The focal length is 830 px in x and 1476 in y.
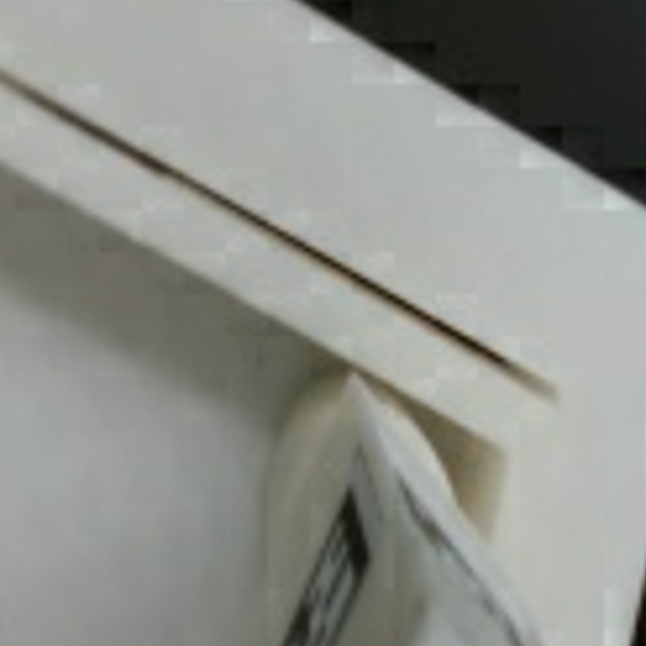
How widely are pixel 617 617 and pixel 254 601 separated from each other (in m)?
0.07

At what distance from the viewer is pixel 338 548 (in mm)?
89

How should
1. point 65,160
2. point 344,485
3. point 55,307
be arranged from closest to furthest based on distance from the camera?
point 344,485 < point 65,160 < point 55,307

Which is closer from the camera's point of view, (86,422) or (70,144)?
(70,144)

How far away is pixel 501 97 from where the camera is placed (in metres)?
0.16

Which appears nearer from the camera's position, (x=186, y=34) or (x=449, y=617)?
(x=449, y=617)

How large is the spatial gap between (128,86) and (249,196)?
21 mm

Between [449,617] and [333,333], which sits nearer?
[449,617]

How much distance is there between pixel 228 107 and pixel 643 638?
0.11 meters

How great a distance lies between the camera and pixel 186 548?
160 millimetres

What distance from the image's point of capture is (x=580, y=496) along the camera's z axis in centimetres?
13.9

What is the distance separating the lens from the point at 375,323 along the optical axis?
134 mm

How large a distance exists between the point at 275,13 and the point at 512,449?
0.181 ft

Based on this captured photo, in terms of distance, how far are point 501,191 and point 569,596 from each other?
4.0 cm

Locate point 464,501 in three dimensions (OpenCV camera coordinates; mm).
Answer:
(25, 18, 145)

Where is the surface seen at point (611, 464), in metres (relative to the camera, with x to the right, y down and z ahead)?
(0.048, 0.013, 0.139)

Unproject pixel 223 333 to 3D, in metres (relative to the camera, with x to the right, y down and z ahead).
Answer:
(-0.019, 0.001, 0.158)

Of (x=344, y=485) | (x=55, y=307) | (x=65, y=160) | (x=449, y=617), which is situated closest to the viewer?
(x=449, y=617)

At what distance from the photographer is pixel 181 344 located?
15.8cm

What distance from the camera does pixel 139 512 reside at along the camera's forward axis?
0.521 feet

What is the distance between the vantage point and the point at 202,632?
16.2cm

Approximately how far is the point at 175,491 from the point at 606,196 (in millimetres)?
84

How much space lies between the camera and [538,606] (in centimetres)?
13.9
